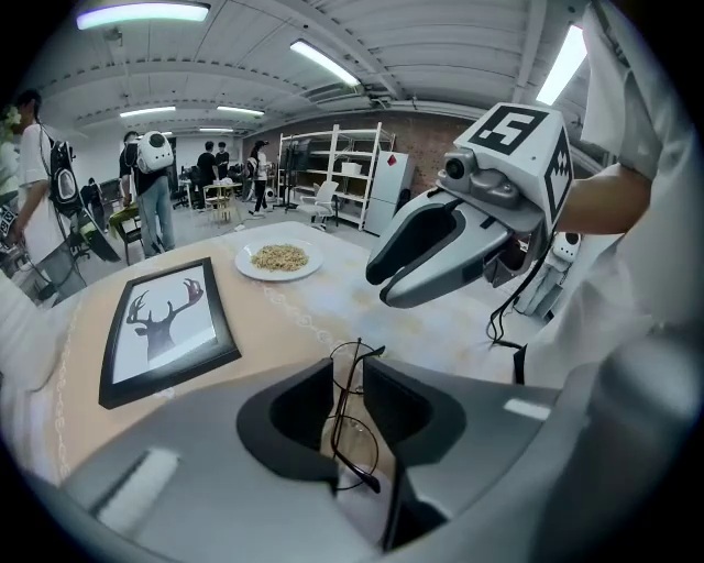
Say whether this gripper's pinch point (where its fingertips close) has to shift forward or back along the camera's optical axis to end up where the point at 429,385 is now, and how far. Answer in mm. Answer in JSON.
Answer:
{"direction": "back", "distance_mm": 49}

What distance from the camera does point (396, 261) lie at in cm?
15.3

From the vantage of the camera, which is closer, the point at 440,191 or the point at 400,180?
the point at 440,191

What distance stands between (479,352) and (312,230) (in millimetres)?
452

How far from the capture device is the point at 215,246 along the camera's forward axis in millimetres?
294

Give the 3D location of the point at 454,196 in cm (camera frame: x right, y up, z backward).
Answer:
(9.7, 7.3, -12.3)

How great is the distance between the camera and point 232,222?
2.70 metres

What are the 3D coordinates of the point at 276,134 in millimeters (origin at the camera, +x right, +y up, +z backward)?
(-2095, 4323, -3845)

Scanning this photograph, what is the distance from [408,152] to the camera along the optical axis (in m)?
2.69

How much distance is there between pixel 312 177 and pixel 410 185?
2.42 meters

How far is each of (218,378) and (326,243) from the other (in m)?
0.33

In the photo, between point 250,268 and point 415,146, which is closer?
point 250,268

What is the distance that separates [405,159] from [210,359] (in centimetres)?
322.5

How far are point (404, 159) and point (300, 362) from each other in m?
3.19

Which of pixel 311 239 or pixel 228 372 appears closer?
pixel 228 372

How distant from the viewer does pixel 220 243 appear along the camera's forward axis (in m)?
0.31

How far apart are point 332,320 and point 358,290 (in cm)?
7.3

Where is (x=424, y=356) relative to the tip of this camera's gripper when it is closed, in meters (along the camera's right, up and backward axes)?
(0.080, -0.037, -0.057)

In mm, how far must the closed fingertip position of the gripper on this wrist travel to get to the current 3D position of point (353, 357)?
55

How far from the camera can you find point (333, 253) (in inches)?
13.63

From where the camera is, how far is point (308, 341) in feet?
0.54

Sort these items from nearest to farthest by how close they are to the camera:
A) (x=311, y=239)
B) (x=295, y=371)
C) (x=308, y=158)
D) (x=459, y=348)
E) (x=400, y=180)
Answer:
(x=295, y=371), (x=459, y=348), (x=311, y=239), (x=400, y=180), (x=308, y=158)

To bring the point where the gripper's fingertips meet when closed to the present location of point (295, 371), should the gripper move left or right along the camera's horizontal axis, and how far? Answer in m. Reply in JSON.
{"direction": "left", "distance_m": 0.037}

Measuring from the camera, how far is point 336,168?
3322 millimetres

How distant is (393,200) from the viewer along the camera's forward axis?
8.784 feet

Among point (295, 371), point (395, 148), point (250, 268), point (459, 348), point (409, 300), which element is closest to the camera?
point (295, 371)

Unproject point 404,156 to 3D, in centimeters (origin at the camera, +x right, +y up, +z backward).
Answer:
(97.7, 203.6, -233.3)
